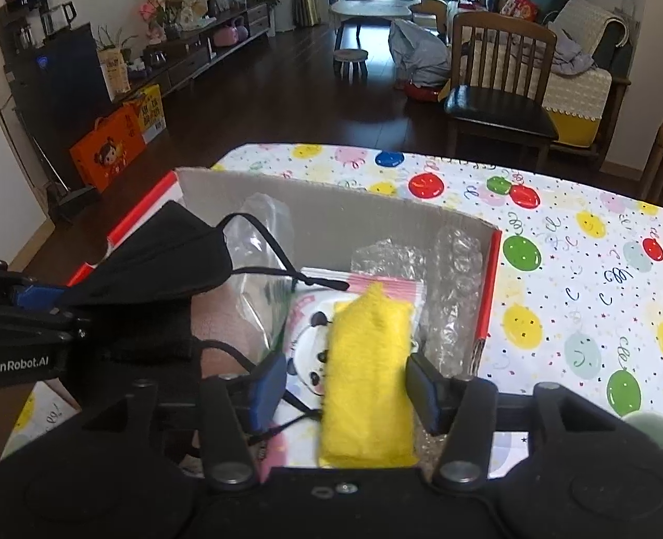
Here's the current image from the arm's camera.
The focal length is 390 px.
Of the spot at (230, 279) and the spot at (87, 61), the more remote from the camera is the spot at (87, 61).
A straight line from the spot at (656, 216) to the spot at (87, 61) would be 2.330 metres long.
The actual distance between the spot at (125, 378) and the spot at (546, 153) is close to 1.422 metres.
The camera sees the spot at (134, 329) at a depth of 0.176 metres.
